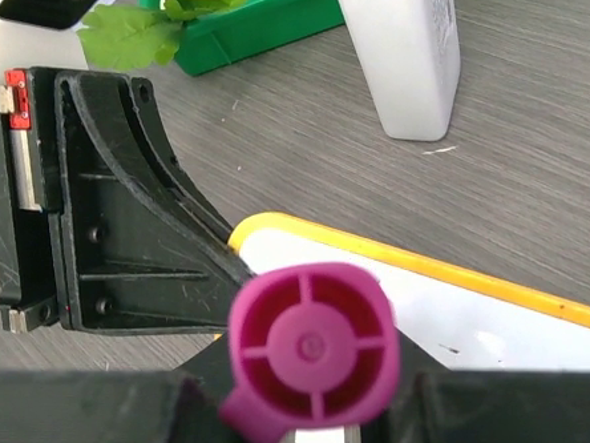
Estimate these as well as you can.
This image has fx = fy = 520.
> Depth-wise, which is further back, the surface at [479, 31] or the surface at [487, 359]? Return JSON.
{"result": "surface at [479, 31]"}
> what is distance of the surface at [412, 36] to the camera
Answer in inches. Return JSON.
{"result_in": 11.1}
> Which of the two, the surface at [293, 68] or the surface at [172, 342], is further from the camera? Return JSON.
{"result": "surface at [293, 68]"}
> Estimate the distance between the camera and the surface at [360, 174]. Answer in inches. Return JSON.
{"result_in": 15.0}
> Give the 3D distance separating the surface at [479, 31] and the surface at [487, 359]. Answer in inches. Return JSON.
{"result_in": 11.9}
> Can you estimate how far the surface at [172, 342] is from the surface at [360, 174], in inches? Return JSON.
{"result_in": 7.1}
> Can you measure the surface at [412, 36] to the surface at [300, 55], in inches? Return JSON.
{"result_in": 7.3}
